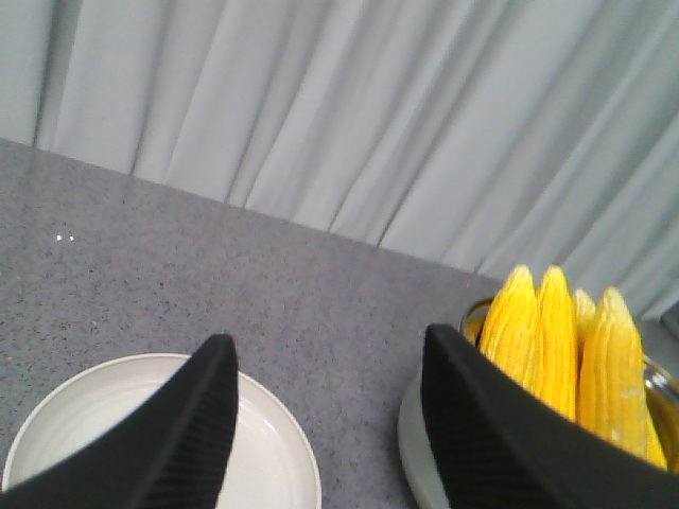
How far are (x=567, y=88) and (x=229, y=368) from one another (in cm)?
74.3

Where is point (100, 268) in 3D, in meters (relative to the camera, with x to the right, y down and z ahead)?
(-0.227, 0.035, 0.529)

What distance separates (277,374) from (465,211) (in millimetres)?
420

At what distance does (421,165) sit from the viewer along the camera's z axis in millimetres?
763

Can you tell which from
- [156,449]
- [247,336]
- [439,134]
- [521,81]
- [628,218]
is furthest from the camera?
[628,218]

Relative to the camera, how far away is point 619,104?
0.728m

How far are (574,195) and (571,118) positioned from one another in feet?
0.427

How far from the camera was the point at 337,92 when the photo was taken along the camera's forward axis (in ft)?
2.240

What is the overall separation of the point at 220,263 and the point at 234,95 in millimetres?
213

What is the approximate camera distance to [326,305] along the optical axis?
631 mm

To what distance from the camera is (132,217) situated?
0.629 m

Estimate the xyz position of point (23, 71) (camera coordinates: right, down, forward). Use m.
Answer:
(-0.357, -0.191, 0.623)

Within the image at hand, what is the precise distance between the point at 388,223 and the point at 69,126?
0.453m

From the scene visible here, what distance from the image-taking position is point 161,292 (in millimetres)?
534

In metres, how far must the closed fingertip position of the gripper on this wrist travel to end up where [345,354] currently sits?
0.455

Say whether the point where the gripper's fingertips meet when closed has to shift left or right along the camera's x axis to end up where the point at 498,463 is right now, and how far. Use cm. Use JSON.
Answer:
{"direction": "right", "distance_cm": 2.4}

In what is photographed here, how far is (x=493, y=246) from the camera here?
84.5 centimetres

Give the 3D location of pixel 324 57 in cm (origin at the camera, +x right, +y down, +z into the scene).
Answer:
(-0.5, -21.6, 64.7)

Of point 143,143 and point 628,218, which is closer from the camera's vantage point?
point 143,143

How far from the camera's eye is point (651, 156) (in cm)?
77.6

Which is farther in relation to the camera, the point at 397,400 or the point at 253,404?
the point at 397,400

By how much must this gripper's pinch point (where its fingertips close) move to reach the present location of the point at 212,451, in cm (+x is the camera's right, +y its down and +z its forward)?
(-2.1, 0.9, -2.4)

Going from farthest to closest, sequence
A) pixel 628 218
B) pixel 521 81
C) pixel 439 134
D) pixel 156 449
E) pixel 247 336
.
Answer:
pixel 628 218, pixel 439 134, pixel 521 81, pixel 247 336, pixel 156 449

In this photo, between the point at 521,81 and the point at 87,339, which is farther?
the point at 521,81

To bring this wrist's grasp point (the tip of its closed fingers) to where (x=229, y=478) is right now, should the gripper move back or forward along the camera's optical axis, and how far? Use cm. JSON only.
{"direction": "forward", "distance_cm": 25.5}

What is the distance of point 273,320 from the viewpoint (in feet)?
1.860

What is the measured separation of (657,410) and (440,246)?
396 mm
